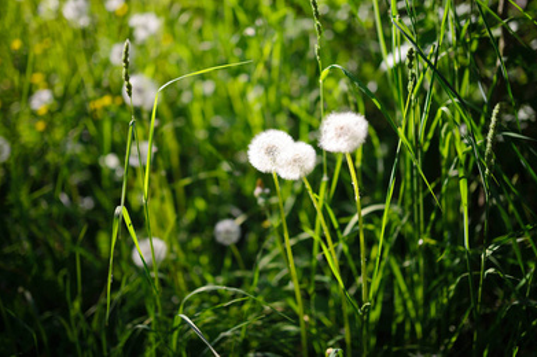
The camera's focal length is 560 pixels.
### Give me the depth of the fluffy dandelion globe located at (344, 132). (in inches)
19.4 in.

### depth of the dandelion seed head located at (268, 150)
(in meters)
Depth: 0.512 m.

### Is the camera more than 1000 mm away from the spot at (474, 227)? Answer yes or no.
no

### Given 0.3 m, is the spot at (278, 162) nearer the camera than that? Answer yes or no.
no

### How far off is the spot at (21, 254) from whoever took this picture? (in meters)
0.750 m or so.

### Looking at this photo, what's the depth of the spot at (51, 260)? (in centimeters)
About 79.9 cm from the camera.

